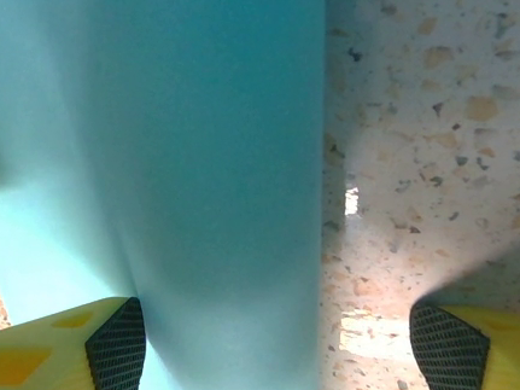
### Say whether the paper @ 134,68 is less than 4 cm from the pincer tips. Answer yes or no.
No

